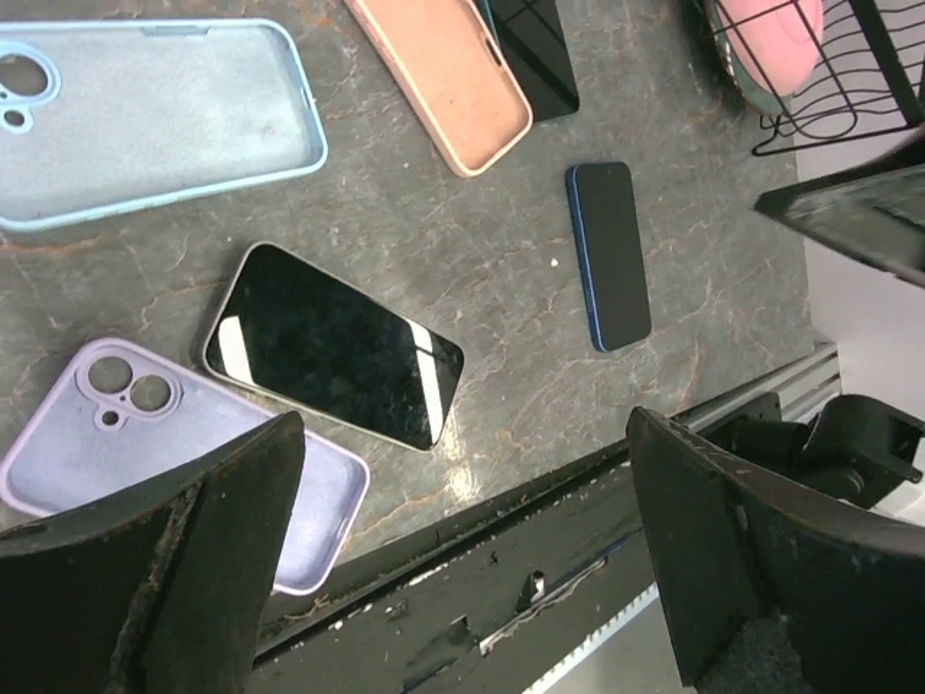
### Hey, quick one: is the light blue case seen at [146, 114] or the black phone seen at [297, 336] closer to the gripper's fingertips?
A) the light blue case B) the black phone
B)

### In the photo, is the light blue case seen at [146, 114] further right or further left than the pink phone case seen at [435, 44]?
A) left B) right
A)

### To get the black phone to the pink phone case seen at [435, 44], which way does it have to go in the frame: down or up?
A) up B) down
A)

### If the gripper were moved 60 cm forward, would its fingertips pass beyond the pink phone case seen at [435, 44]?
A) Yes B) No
A)

